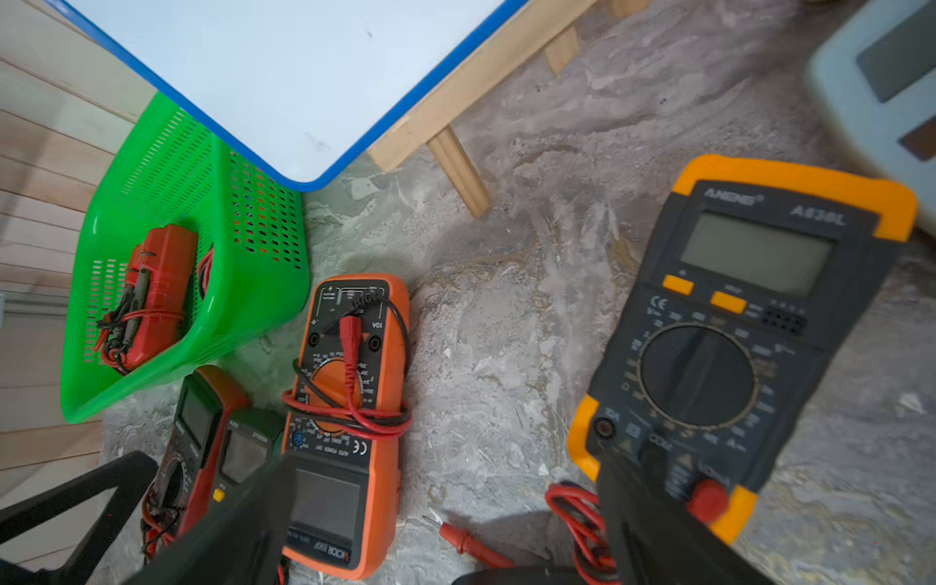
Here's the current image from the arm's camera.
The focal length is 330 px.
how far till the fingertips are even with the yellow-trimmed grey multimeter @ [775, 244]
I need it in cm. 5.8 cm
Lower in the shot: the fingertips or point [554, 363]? the fingertips
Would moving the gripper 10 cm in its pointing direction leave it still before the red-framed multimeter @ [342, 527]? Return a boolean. false
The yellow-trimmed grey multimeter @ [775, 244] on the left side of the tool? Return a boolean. false
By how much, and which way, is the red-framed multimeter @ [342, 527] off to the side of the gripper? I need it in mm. 65 mm to the left
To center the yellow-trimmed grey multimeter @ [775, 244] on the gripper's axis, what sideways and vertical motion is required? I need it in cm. 12.5 cm to the right and 4.6 cm up
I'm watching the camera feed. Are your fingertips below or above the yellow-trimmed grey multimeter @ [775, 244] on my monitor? below
